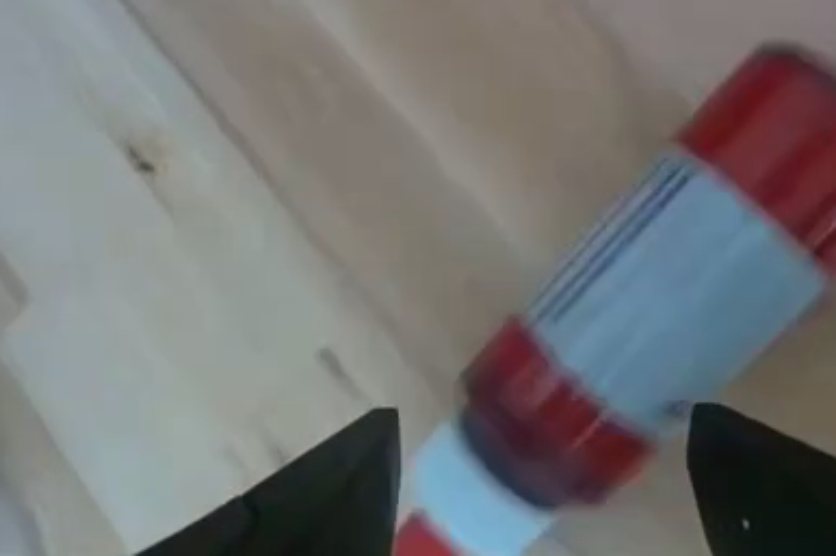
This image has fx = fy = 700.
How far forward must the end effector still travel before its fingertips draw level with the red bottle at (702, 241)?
10 mm
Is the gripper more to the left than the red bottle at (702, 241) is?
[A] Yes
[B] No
[A]
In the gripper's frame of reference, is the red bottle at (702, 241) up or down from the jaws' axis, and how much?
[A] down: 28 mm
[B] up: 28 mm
[B]
